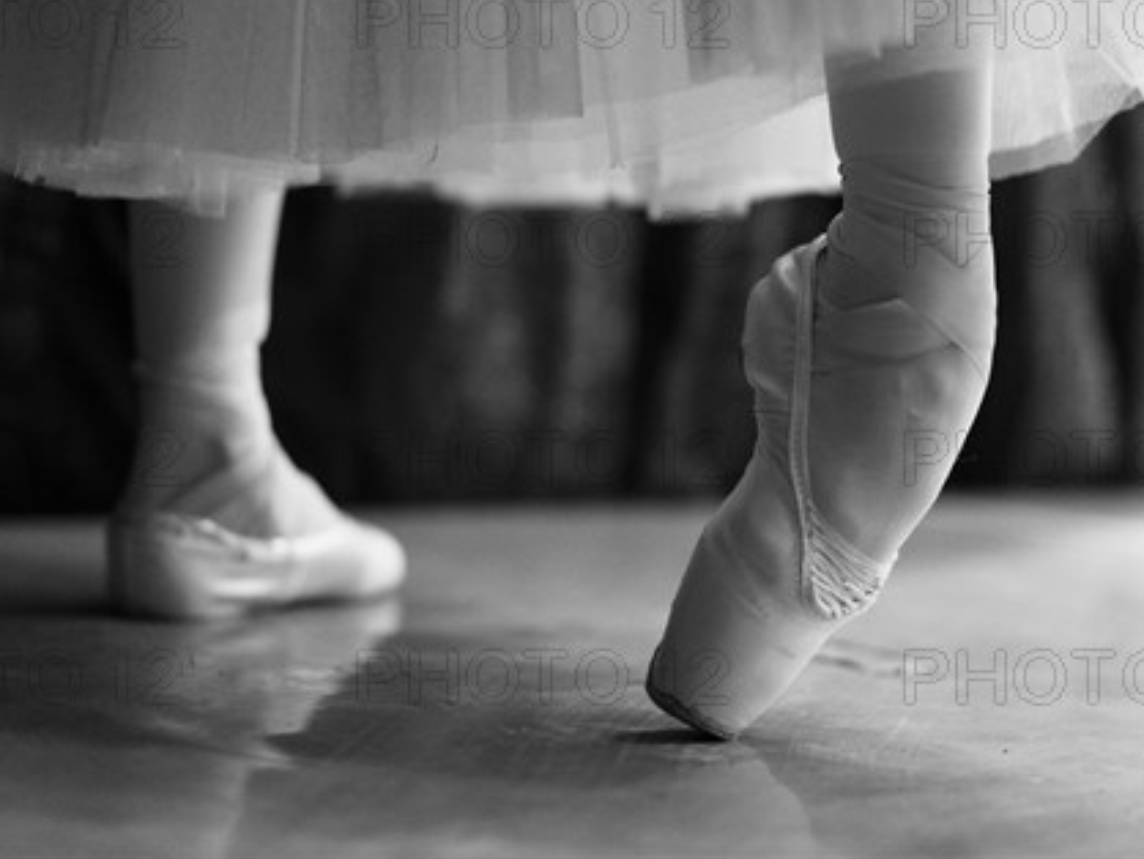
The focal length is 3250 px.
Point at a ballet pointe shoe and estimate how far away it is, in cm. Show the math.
Location: (773, 507)
Opposite edges: (702, 731), (871, 305)
Apparent span = √((871 − 702)² + (731 − 305)²) = 458 px
Real span ≈ 19.5 cm
Distance from the camera = focal length × real span / apparent span = 3250 × 19.5 / 458 = 138.4 cm
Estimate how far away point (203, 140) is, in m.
1.411
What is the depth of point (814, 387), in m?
1.378
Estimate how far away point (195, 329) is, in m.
1.725
